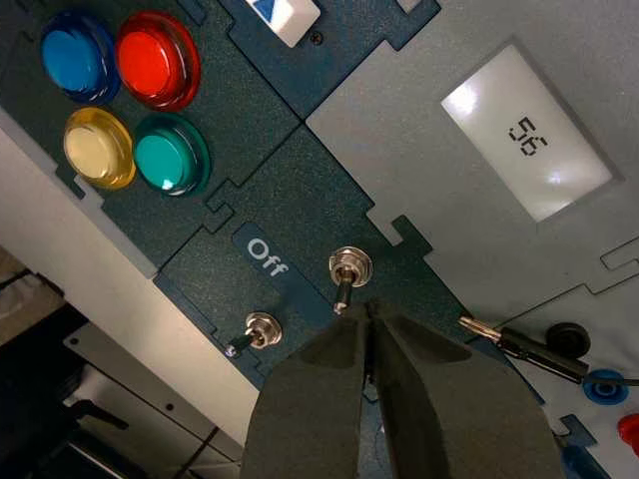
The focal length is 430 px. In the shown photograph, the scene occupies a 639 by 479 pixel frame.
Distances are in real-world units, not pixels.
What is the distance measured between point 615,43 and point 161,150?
0.152 m

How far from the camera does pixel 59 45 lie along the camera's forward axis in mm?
157

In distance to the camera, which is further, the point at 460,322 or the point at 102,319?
the point at 102,319

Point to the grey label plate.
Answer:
(526,133)

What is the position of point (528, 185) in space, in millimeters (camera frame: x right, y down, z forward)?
(68, -18, 135)

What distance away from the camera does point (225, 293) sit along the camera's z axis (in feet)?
0.640

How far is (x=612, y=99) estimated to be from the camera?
11.8 centimetres

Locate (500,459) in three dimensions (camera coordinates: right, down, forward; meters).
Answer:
(0.030, 0.036, 0.068)

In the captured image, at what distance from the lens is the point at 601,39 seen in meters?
0.113

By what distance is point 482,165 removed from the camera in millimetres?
137

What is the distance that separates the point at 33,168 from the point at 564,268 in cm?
34.8

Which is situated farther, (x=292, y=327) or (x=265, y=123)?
(x=292, y=327)

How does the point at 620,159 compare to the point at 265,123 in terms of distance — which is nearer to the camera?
the point at 620,159

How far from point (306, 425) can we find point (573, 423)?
0.147m

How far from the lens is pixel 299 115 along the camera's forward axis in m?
0.151

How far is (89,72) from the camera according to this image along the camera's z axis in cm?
15.9

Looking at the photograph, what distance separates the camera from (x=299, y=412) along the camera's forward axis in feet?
0.233
